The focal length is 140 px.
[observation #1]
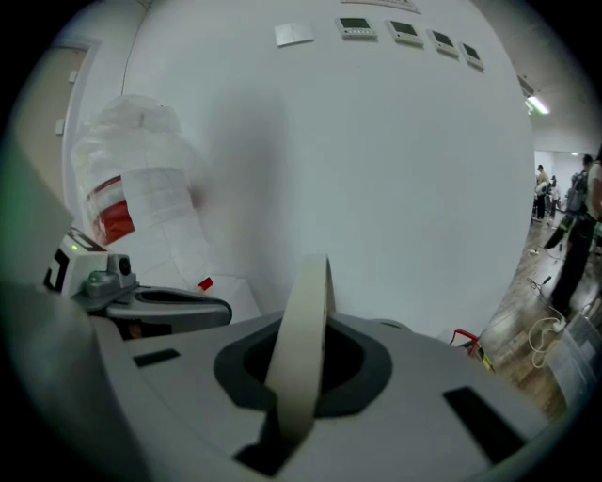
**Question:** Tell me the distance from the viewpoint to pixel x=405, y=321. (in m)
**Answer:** 0.419 m

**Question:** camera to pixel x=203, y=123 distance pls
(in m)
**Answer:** 0.263 m

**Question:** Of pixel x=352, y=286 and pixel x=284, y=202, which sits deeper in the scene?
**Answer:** pixel x=352, y=286

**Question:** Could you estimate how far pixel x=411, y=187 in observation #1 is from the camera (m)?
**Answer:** 0.269 m

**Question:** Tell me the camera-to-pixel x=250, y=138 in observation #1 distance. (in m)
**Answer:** 0.273 m

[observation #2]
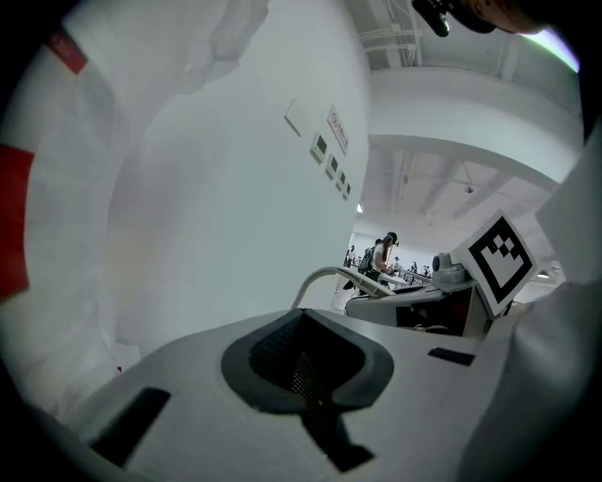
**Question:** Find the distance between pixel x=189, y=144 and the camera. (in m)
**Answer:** 0.180 m

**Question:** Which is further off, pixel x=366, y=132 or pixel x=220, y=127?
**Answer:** pixel x=366, y=132

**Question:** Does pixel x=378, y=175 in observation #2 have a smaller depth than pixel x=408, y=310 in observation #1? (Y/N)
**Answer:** N

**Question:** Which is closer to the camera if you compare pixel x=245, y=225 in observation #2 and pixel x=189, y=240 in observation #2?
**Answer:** pixel x=189, y=240 in observation #2

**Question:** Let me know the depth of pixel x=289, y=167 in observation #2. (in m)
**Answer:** 0.398 m

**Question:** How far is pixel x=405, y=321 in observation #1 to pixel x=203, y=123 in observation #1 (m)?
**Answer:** 0.891 m

